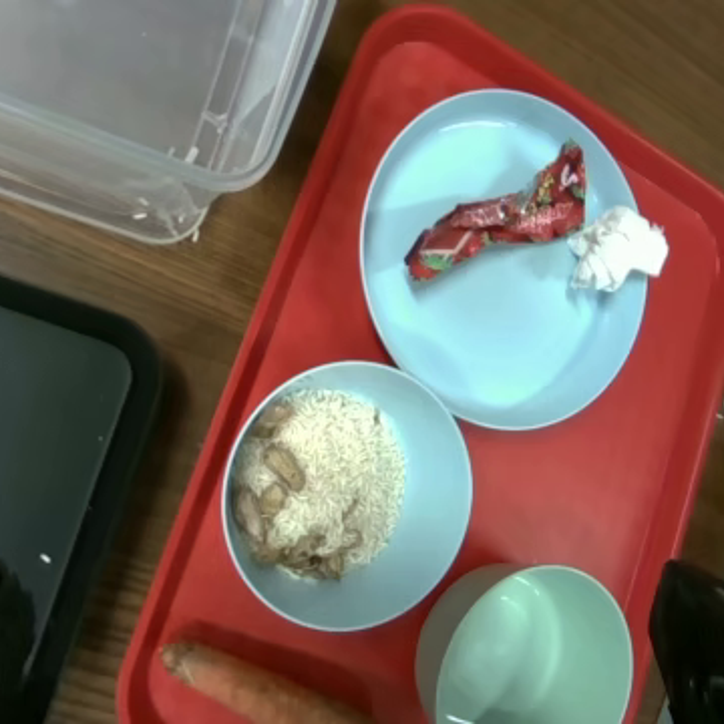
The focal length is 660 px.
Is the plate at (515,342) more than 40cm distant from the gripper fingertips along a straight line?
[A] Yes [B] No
B
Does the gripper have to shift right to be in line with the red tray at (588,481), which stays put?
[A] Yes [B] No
A
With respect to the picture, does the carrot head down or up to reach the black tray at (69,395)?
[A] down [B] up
B
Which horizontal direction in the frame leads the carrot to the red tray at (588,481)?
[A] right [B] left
A
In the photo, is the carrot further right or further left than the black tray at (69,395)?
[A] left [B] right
B
